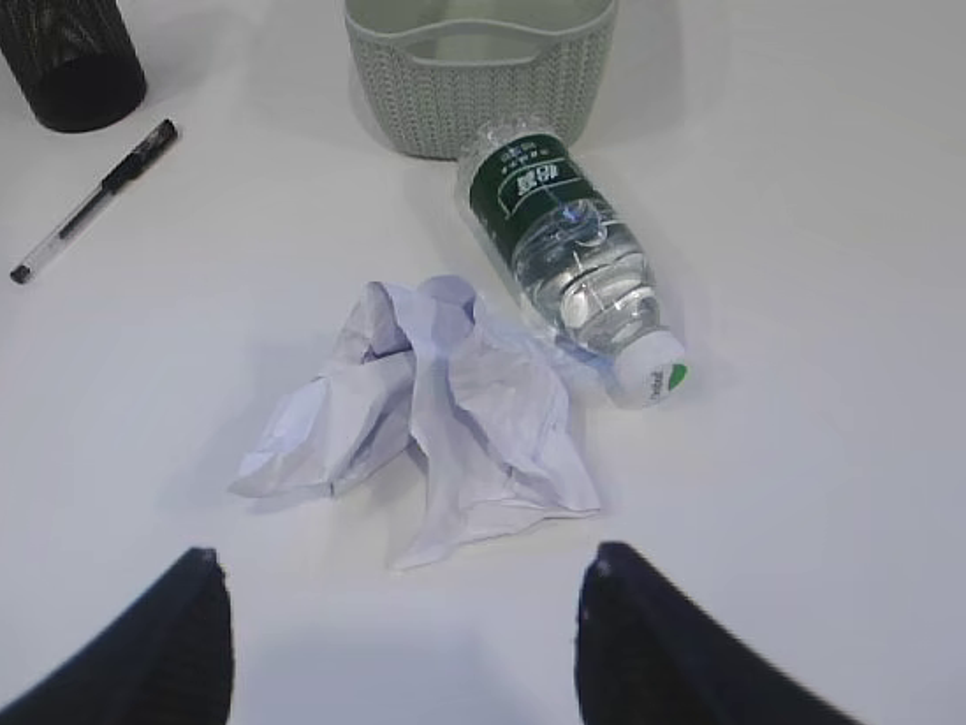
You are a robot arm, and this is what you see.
Prompt: How far should you strafe to line up with the basket at (x=481, y=53)?
Response: 0.051 m right.

Prompt: Please tell me how far I should go up or down in the gripper frame to center on the basket at (x=481, y=53).
Response: 0.046 m up.

Prompt: Fingertips to the waste paper at (x=430, y=414), what's the distance?
Response: Approx. 0.246 m.

